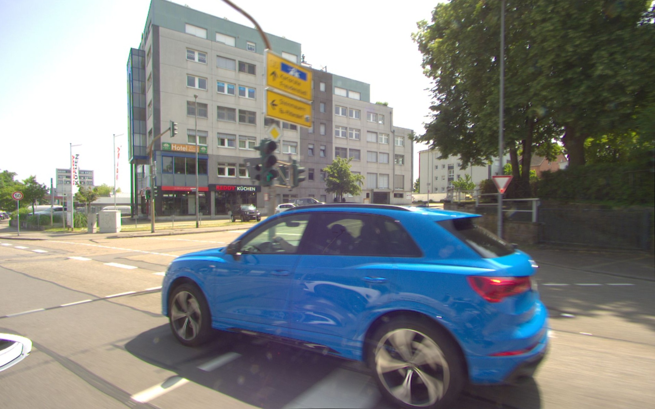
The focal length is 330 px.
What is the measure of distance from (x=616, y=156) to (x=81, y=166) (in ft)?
140

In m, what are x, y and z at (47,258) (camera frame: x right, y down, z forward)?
(-9.65, 1.59, 11.54)

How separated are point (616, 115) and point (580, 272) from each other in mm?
6628

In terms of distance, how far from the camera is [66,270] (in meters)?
9.26

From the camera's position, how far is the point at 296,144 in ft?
151

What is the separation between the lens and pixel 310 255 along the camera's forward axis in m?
3.44

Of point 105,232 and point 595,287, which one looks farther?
point 105,232

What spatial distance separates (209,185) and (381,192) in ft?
97.7

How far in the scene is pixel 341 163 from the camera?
43.3 metres

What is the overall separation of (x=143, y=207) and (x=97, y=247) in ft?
114

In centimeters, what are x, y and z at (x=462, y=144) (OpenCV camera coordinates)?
(901, -426, 2246)

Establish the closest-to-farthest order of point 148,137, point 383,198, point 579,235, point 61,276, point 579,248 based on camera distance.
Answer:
point 61,276 → point 579,248 → point 579,235 → point 148,137 → point 383,198

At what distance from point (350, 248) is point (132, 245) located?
1540 cm

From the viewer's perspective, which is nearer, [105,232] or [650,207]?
[650,207]

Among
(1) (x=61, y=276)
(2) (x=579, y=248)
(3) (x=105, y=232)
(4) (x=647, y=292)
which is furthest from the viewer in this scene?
(3) (x=105, y=232)

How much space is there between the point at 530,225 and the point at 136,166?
138 ft

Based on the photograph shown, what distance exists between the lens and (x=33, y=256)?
1230 cm

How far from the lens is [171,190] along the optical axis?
36999 millimetres

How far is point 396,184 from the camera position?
5745 centimetres

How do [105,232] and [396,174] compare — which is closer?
[105,232]

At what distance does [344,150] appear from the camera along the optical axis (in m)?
50.7

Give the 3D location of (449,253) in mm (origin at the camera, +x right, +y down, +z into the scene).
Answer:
(915, 313, 2531)

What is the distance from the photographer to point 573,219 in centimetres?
1427
